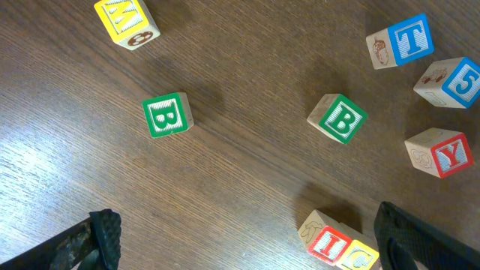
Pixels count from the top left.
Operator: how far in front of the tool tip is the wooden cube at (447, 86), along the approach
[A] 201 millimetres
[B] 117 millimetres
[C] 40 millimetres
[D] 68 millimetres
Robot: B
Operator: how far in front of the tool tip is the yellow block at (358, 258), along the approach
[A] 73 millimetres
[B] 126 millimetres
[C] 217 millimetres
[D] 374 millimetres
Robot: A
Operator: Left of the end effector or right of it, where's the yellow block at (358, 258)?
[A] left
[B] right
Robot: B
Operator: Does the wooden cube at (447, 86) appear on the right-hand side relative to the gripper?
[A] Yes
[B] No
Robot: A
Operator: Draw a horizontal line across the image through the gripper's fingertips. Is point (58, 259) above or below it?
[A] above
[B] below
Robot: B
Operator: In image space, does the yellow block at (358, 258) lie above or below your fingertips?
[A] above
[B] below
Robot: B
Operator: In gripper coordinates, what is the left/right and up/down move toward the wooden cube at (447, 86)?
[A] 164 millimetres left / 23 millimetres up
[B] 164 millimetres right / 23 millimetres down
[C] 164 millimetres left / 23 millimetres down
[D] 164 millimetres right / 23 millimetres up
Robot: D
